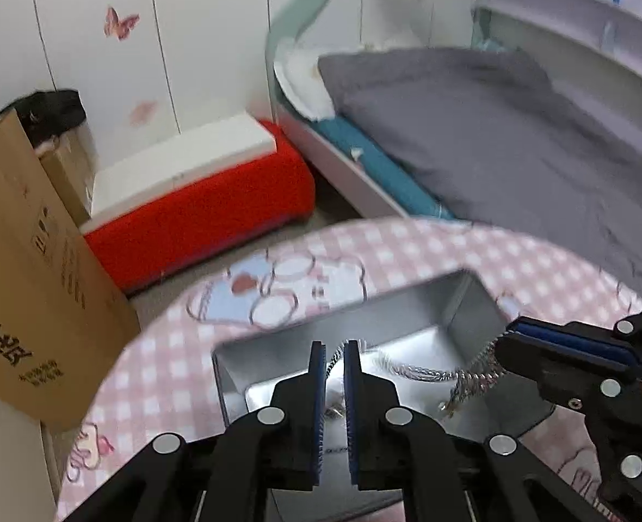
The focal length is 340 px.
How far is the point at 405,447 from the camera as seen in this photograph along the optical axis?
0.222 feet

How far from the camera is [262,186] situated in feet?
3.403

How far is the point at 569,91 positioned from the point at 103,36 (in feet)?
6.160

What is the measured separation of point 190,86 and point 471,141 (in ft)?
3.080

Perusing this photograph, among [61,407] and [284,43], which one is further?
[284,43]

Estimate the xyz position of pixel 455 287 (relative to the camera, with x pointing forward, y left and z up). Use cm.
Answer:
(18.0, -7.6, -1.5)

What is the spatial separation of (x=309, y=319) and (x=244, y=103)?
4.039 feet

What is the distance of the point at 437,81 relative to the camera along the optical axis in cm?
97.9

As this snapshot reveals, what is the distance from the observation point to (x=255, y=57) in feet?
3.474

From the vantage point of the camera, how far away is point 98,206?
86.0 cm

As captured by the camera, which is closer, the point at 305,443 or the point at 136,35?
the point at 305,443

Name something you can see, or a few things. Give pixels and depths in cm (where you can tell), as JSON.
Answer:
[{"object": "silver chain", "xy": [419, 370]}, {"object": "pink checked table", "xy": [169, 383], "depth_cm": 20.0}, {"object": "open metal tin", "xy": [463, 312], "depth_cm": 18.7}]

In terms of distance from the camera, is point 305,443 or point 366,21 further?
point 366,21

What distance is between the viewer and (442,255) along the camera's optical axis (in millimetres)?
262

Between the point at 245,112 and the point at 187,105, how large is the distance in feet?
0.746

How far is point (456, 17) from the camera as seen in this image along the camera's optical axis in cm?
124.2

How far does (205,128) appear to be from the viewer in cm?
110.9

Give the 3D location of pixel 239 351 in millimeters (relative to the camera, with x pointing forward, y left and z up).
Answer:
(156, 40, -43)
